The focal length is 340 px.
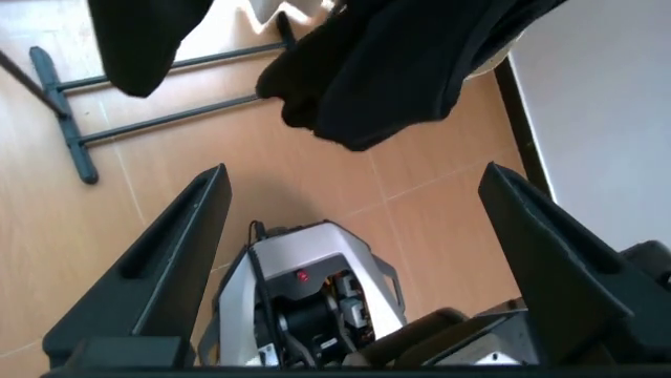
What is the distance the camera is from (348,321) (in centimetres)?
110.7

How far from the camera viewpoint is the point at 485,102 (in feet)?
5.449

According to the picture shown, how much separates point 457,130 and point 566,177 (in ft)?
1.790

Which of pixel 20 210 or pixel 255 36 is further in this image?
pixel 255 36

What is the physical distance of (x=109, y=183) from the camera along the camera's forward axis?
1.033 meters

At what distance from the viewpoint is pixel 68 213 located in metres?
0.985

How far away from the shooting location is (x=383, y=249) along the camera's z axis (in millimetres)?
1372

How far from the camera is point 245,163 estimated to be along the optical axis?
3.894 feet

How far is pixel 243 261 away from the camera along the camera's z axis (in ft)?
2.940

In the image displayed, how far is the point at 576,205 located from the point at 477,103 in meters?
0.647

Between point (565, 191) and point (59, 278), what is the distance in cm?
197.5

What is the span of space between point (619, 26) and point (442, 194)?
34.66 inches

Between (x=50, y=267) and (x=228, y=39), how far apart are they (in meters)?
0.894

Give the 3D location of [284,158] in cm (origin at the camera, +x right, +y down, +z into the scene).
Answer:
(-18.2, -10.9, 124.2)

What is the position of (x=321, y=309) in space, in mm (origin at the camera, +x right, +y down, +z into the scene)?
(-41, 357, 1011)

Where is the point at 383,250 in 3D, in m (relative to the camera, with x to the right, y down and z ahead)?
(0.192, 0.248, 1.371)

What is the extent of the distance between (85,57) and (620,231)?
208.9 centimetres

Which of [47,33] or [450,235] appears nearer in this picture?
[47,33]

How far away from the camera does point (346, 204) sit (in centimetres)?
132.4

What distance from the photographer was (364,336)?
1.071m

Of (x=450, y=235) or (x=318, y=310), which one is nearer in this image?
(x=318, y=310)
